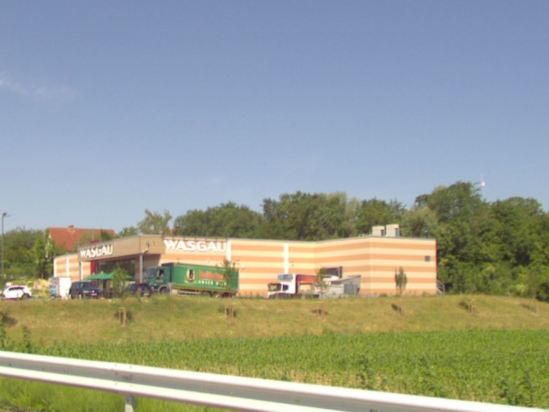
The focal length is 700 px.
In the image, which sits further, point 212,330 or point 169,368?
point 212,330

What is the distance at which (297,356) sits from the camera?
39769mm

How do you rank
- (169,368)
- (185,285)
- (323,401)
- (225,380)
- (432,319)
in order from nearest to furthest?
1. (323,401)
2. (225,380)
3. (169,368)
4. (185,285)
5. (432,319)

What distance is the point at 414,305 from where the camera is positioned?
247 feet

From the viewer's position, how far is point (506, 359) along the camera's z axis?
3647cm

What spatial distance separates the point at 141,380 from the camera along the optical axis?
28.7 meters

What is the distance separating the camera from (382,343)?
158 feet

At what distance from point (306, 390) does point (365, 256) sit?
179ft

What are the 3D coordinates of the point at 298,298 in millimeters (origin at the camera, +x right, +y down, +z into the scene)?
(2224, 8730, 68809)

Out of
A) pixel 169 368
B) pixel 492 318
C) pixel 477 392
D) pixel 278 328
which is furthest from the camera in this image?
pixel 492 318

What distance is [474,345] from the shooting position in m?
48.4

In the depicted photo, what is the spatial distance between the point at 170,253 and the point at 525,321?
37.5 metres

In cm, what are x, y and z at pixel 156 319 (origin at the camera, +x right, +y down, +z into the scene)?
(-946, 887, 5560)

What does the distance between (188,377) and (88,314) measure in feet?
82.5

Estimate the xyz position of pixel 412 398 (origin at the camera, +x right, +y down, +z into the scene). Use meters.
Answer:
(4.42, 6.09, 23.50)

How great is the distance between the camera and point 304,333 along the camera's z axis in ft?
193

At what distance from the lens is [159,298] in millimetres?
63739

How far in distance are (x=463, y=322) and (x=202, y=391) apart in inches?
2057

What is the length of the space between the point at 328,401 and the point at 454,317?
53009 millimetres

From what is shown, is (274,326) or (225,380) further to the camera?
(274,326)

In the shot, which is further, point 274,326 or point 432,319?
point 432,319

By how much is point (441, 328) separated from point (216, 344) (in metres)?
28.8

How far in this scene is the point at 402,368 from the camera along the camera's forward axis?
3230cm
